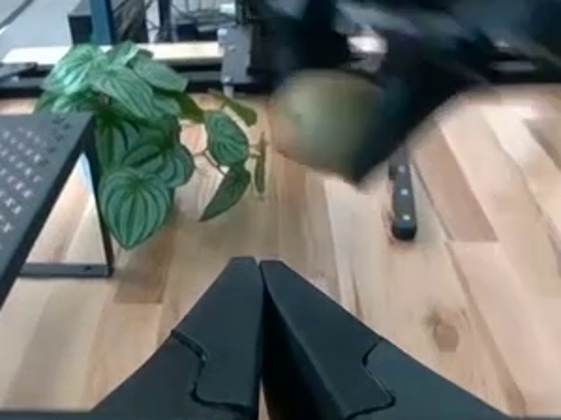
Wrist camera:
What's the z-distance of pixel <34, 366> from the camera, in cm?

Approx. 40.2 centimeters.

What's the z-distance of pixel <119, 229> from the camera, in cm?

Approx. 43.8 centimeters.

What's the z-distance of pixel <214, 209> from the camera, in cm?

Approx. 52.3 centimeters.

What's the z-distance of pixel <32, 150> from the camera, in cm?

Approx. 37.0 centimeters.

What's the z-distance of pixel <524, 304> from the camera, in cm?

Approx. 45.6 centimeters.

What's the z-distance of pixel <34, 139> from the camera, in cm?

Approx. 38.2 centimeters.

